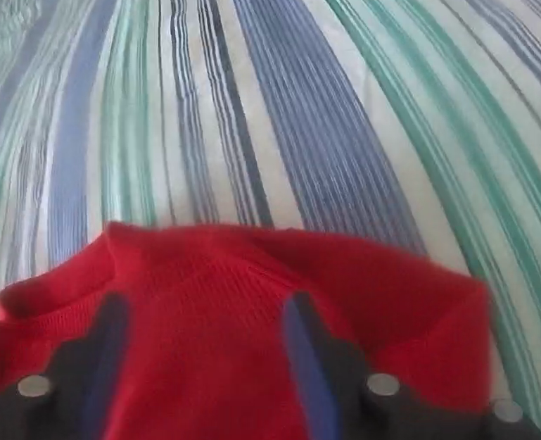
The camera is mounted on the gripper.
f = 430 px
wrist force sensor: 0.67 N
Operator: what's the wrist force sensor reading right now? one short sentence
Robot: The wrist force sensor reads 0.67 N.
Operator: What's the camera's distance to the spot at pixel 386,402?
Robot: 3.1 inches.
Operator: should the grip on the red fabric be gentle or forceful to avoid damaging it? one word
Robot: Gentle
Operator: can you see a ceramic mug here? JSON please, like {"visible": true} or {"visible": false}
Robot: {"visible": false}
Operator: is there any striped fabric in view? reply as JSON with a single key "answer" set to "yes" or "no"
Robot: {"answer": "yes"}
Operator: Give the depth of the spot at pixel 425,249 relative to the camera.
Robot: 7.2 inches.
Operator: How far from the camera would you say the sweater at 196,412 is?
Robot: 7.1 inches.
Operator: Is the spot at pixel 255,336 or the spot at pixel 284,142 the nearer one?
Robot: The spot at pixel 255,336.
